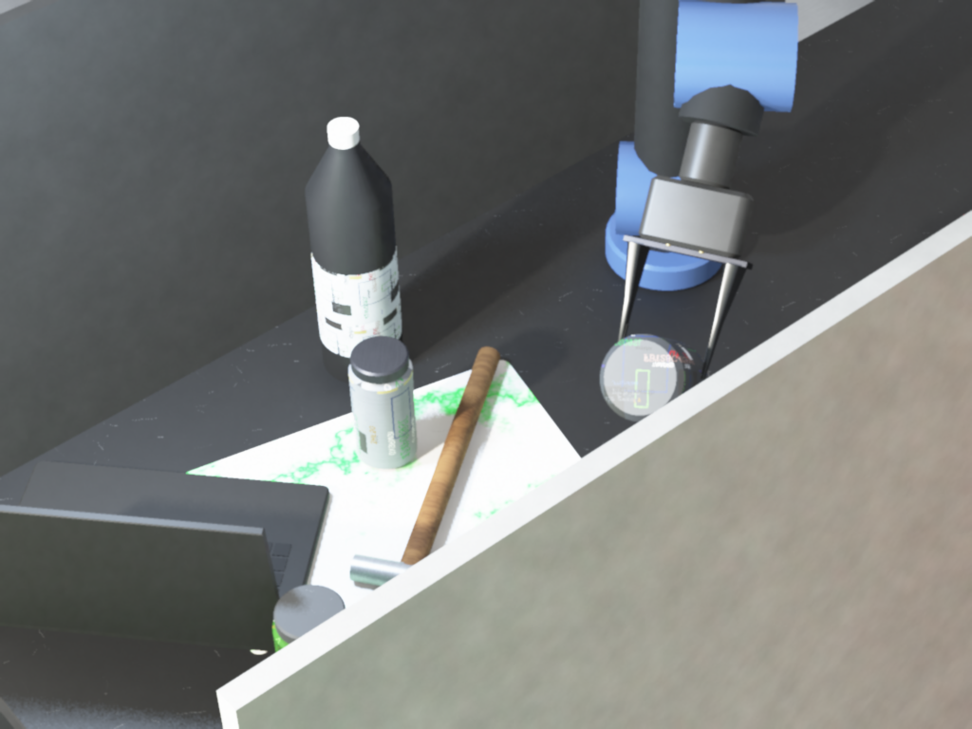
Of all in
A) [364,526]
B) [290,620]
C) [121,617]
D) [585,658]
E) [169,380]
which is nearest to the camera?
[585,658]

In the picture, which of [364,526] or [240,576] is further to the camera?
[364,526]

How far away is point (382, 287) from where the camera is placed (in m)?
2.067

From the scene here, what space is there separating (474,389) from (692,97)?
1.320ft

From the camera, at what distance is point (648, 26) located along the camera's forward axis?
210.6 centimetres

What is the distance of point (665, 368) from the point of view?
187.6cm

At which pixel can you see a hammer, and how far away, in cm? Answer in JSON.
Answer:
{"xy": [439, 480], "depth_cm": 200.8}

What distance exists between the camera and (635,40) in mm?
2865

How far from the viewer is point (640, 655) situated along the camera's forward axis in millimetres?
1555

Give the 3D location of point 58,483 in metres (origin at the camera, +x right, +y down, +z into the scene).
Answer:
(-0.435, 0.121, 2.035)

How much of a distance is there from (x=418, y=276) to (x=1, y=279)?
0.488m

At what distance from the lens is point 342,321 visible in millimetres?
2088

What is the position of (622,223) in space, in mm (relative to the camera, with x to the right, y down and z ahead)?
(150, -155, 2205)

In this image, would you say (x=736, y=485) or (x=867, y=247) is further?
(x=867, y=247)

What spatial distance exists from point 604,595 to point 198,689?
54.4 centimetres

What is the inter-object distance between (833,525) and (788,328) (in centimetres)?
25.6

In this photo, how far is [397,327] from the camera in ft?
6.977

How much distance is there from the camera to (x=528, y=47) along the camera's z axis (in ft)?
8.919

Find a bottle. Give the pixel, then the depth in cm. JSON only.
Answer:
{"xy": [352, 248], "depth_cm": 201.6}
